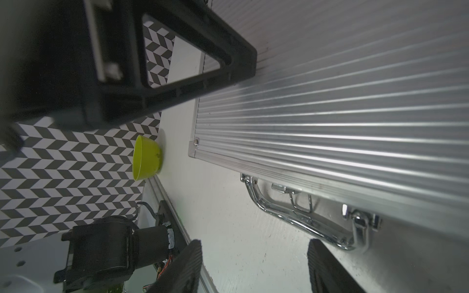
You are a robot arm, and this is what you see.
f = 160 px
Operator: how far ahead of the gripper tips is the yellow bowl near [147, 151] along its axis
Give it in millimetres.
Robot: Counting only the direction the gripper points, the yellow bowl near [147, 151] is ahead of the jaw tips by 292 millimetres.
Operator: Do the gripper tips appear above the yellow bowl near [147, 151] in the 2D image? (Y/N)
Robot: N.
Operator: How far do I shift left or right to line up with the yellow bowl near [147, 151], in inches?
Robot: The side offset from the fingertips to the yellow bowl near [147, 151] works out to 9.0 inches left.
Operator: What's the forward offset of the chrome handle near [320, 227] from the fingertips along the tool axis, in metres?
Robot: Ignoring sideways offset, the chrome handle near [320, 227] is ahead of the fingertips along the gripper's axis by 0.028 metres.
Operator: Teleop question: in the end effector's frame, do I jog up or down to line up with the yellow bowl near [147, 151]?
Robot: In the gripper's own frame, the vertical direction toward the yellow bowl near [147, 151] is down.
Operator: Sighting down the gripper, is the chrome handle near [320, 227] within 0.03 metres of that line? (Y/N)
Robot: N
